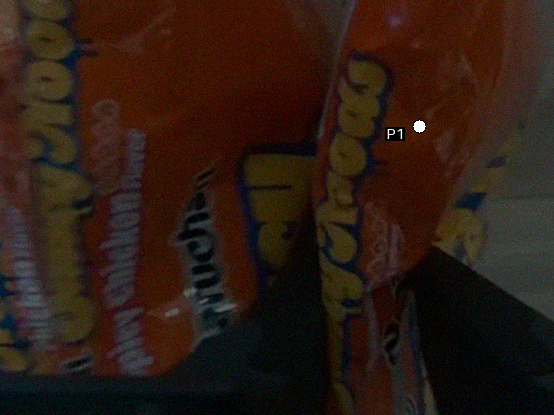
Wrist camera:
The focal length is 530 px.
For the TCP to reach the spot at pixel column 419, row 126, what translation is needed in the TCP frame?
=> Along the gripper's own axes, the spot at pixel column 419, row 126 is offset from the fingertips by 0.2cm right, 3.7cm up and 2.6cm back.
